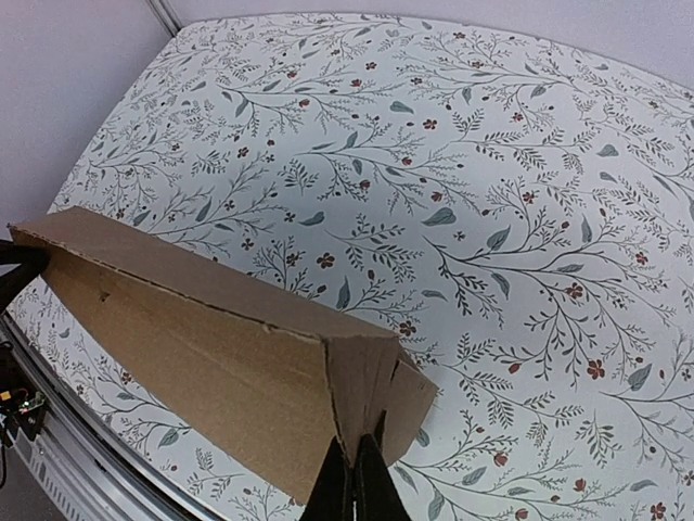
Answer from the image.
range to the surface at (614, 367) - 0.264 m
the surface at (389, 245) z-depth - 0.357 m
the surface at (206, 487) distance to camera - 0.298 m
